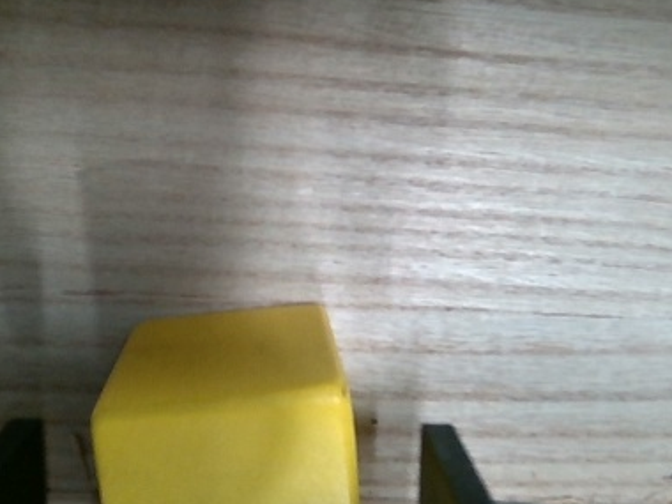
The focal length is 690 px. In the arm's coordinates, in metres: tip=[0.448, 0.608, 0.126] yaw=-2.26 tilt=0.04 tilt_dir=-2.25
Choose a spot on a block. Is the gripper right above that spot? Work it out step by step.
Block: at (232, 460)
Going straight down, the gripper lands at: (238, 444)
Offset right in the picture ≈ -0.001 m
Offset up in the picture ≈ 0.014 m (measured in the arm's xy plane; from this camera angle, the point appears below the landing spot)
Picture right, in the arm's axes = (cos(yaw), sin(yaw)) = (cos(-2.26), sin(-2.26)) = (-0.636, -0.772)
Picture up, in the arm's axes = (-sin(yaw), cos(yaw)) = (0.772, -0.636)
Move = offset right · picture right + offset up · picture up = -0.001 · (-0.636, -0.772) + 0.014 · (0.772, -0.636) = (0.011, -0.008) m
Goal = tip + move = (0.448, 0.608) + (0.011, -0.008) = (0.459, 0.600) m
Length of the move = √(0.011² + (-0.008)²) = 0.014 m
Lined up (within 0.02 m)? 0.014 < 0.02, so yes
